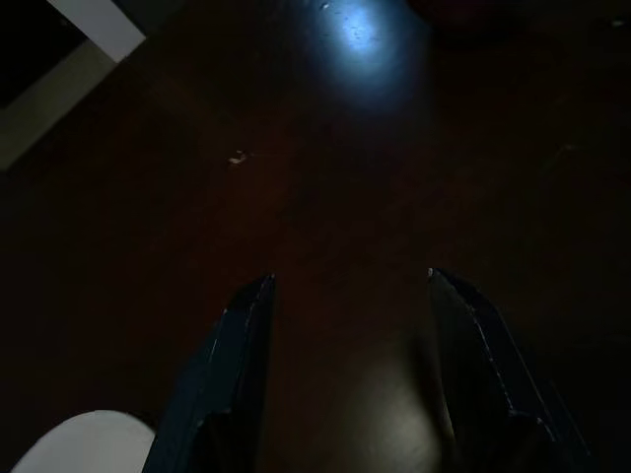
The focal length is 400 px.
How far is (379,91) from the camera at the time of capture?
27.5cm

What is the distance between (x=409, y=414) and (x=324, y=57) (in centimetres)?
25.7

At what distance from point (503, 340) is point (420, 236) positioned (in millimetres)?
144

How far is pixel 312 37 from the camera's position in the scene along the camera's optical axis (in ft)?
1.07

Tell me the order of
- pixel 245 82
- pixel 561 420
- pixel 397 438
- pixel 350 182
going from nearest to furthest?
pixel 561 420 < pixel 397 438 < pixel 350 182 < pixel 245 82

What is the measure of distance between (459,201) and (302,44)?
19.9 centimetres

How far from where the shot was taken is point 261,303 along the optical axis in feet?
0.30

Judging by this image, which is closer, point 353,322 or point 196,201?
point 353,322

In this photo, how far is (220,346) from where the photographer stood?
0.08 meters

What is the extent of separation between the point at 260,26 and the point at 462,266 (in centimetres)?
28.8

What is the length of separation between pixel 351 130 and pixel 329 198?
0.05 meters

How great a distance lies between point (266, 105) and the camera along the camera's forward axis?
31.4 centimetres

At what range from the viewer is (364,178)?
0.25m

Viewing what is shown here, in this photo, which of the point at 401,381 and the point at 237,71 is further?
the point at 237,71

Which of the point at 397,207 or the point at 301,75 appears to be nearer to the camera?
the point at 397,207

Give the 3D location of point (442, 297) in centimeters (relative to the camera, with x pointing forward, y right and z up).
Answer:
(10.2, 3.1, -1.5)

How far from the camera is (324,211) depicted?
25.1 cm

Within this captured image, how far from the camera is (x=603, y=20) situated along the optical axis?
227 mm

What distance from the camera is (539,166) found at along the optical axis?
0.21 m

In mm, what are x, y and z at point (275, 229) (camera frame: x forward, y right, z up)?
(262, -28, 6)

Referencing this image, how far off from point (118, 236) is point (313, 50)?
0.706 ft

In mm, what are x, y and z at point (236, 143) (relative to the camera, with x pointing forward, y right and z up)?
(312, -64, 73)

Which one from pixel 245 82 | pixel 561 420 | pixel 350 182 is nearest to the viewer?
pixel 561 420
